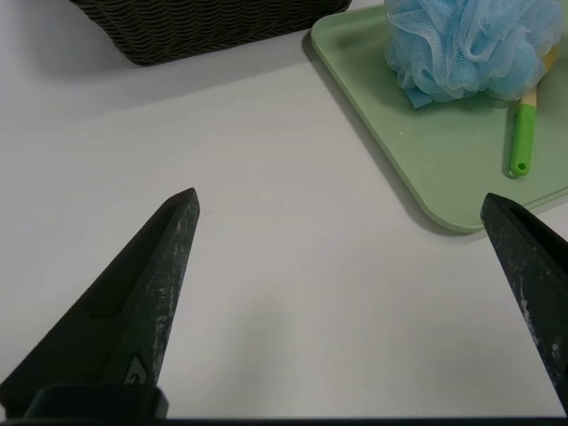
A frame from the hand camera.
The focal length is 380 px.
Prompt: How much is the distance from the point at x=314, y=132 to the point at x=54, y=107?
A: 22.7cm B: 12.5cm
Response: A

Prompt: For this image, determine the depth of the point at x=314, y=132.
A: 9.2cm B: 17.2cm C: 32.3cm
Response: C

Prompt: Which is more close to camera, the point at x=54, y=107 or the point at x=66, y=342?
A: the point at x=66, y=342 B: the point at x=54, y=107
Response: A

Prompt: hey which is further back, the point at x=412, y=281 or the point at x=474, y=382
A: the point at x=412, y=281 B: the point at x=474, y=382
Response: A

